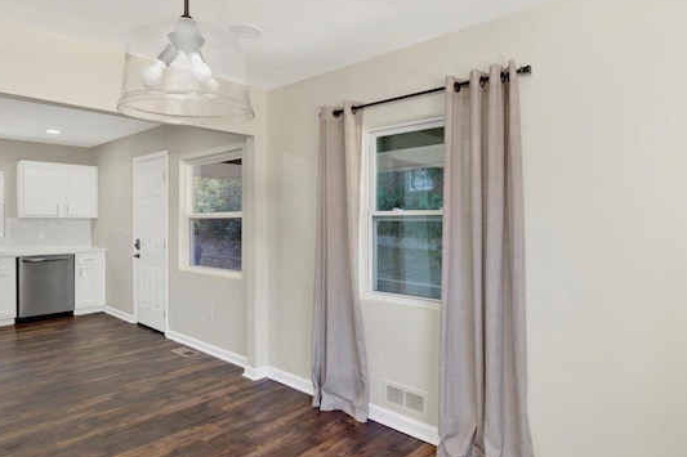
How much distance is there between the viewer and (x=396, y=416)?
2.91m

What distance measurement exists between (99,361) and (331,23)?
380cm

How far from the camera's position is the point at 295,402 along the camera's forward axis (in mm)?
3356

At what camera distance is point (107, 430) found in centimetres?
291

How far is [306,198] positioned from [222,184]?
144 centimetres

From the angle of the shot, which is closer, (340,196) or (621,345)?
(621,345)

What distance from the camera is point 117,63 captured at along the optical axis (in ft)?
9.34

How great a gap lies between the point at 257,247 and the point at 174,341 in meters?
1.96

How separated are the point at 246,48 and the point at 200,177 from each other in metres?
2.27

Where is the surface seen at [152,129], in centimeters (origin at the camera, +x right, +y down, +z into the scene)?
(-232, -121, 539)

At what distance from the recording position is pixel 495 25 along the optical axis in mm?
2412

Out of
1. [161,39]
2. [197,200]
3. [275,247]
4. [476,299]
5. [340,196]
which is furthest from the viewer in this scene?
[197,200]

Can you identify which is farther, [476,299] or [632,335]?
[476,299]

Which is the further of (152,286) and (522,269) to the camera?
(152,286)

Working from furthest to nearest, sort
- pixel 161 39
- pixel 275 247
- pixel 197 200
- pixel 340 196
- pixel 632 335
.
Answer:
pixel 197 200 → pixel 275 247 → pixel 340 196 → pixel 632 335 → pixel 161 39

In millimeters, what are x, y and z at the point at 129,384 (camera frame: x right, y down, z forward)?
(-1780, 1300, 3719)

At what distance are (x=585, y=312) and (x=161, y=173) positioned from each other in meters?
4.68

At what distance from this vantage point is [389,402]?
116 inches

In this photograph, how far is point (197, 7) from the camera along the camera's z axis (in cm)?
231

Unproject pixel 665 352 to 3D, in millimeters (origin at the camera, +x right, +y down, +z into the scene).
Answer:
(1429, 548, 1906)

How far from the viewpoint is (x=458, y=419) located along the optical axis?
98.2 inches

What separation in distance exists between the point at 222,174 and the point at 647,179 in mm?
3714

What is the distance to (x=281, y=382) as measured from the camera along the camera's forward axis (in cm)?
373
